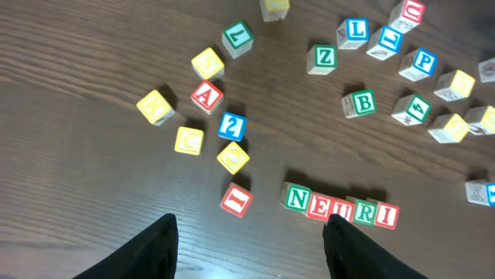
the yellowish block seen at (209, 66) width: 1.3 in
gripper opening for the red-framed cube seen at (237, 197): 1.3 in
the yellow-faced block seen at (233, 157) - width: 1.1 in
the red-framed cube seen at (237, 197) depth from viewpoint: 12.0 in
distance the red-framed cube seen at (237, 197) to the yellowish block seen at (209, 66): 6.4 in
